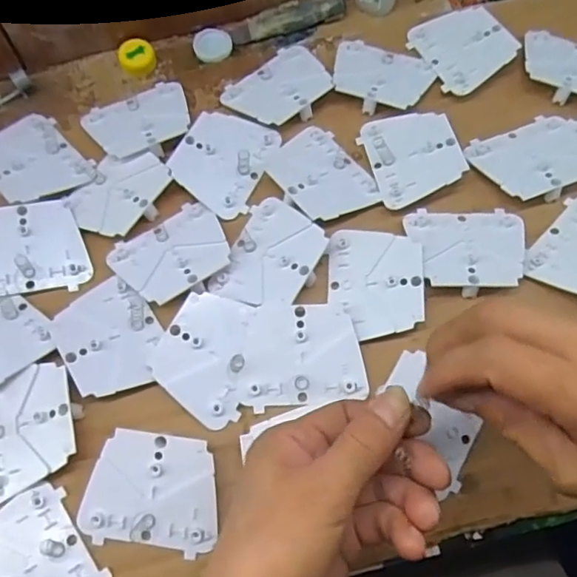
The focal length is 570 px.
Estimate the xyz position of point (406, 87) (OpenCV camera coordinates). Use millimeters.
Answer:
(92, -157, 449)

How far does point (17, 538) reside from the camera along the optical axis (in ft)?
1.108

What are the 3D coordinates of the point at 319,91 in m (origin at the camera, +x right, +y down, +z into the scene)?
(0.024, -0.153, 0.446)

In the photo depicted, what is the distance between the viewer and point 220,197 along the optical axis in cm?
42.5

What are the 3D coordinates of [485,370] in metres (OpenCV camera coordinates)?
(0.083, 0.035, 0.241)

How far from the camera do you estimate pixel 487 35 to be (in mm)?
458

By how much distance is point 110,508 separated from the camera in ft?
1.132

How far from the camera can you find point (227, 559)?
24.5 cm

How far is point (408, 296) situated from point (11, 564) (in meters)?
0.290

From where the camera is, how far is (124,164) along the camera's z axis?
434 mm

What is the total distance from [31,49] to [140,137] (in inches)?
5.41

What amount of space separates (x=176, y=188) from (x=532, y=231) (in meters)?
0.261

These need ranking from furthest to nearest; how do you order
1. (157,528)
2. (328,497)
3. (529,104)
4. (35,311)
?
(529,104)
(35,311)
(157,528)
(328,497)

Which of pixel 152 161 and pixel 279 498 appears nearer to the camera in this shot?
pixel 279 498

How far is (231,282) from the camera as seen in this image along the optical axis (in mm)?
398

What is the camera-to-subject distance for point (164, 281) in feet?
1.292

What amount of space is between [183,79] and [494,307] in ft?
1.110

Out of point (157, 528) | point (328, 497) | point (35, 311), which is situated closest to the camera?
point (328, 497)

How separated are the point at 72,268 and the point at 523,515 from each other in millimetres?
337

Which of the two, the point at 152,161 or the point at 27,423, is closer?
the point at 27,423

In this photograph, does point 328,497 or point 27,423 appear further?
point 27,423

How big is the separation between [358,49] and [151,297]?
0.264 metres

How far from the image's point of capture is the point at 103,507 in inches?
13.59
